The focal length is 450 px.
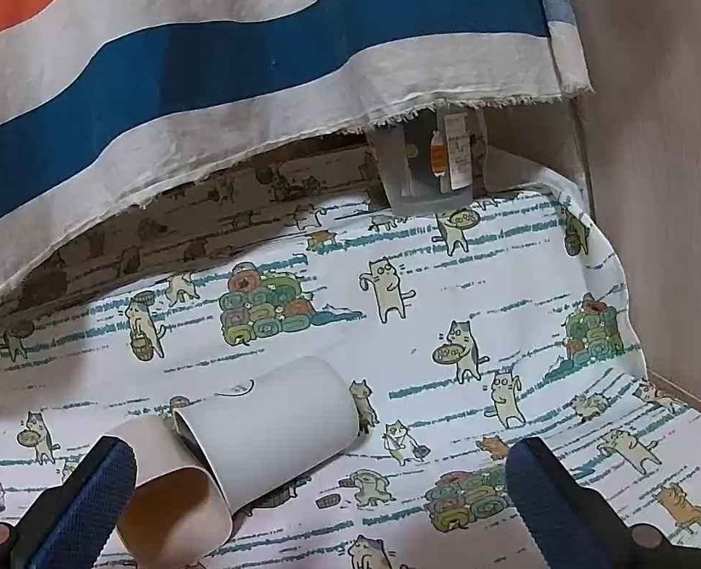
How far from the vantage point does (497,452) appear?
12.05 inches

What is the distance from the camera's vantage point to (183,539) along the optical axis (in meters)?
0.245

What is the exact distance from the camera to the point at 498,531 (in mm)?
216

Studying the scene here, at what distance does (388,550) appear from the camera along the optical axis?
0.220m

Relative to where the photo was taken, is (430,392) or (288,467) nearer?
(288,467)

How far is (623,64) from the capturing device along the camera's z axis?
26.5 cm

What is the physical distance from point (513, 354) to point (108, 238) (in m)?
0.441

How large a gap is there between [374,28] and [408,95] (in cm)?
5.4

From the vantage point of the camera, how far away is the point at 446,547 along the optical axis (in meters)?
0.214

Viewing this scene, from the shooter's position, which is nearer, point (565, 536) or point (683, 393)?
point (565, 536)

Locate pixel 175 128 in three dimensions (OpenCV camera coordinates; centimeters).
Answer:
(-10.9, -10.0, 25.5)

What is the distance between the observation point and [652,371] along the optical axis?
0.320 m

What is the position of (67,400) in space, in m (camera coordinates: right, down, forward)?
(-0.252, 0.101, 0.330)

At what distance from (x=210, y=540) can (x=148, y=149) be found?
0.830 feet

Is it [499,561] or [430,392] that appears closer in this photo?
[499,561]

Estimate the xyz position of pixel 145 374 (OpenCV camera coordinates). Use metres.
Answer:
(-0.170, 0.074, 0.337)

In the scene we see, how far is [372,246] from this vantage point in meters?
0.351

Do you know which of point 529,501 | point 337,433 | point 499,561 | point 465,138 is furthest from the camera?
point 465,138

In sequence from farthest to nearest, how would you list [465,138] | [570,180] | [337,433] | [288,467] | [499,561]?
1. [570,180]
2. [465,138]
3. [337,433]
4. [288,467]
5. [499,561]

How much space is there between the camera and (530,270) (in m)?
0.372

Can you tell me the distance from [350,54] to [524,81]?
0.130 metres

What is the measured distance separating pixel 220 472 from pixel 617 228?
0.364 metres

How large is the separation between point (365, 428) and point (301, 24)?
1.106 feet
